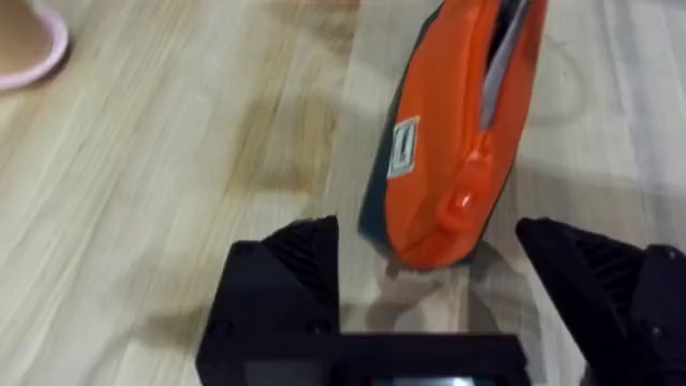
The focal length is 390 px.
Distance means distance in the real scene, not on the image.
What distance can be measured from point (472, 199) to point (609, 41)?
0.283 metres

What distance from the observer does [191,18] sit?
0.322 m

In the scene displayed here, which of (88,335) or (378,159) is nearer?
(88,335)

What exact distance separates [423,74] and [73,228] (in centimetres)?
23.7

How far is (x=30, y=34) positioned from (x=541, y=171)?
37.7cm

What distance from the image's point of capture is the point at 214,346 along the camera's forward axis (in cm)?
9.4

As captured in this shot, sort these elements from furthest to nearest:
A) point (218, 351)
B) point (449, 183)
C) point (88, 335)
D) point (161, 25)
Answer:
point (161, 25)
point (88, 335)
point (449, 183)
point (218, 351)

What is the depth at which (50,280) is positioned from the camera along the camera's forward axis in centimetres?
23.1

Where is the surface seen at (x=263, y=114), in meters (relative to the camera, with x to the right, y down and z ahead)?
(-0.057, -0.061, 0.290)

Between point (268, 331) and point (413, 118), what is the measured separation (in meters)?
0.168

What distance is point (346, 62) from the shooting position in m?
0.315

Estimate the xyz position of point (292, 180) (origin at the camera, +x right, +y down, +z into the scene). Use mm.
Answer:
(-33, -11, 270)

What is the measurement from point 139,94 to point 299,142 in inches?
4.88

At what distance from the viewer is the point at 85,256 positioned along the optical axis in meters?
0.238

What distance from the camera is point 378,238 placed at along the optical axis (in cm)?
24.7

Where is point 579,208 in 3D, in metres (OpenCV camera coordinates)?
(0.171, 0.008, 0.279)

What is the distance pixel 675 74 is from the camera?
0.339 m

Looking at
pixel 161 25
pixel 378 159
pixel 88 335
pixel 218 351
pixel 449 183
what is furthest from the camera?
pixel 161 25

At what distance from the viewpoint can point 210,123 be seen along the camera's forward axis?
28.3cm

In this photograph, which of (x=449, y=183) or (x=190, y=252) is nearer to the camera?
(x=449, y=183)

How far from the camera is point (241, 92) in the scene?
29.6 cm

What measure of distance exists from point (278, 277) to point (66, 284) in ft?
0.609

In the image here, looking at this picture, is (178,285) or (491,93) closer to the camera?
(491,93)
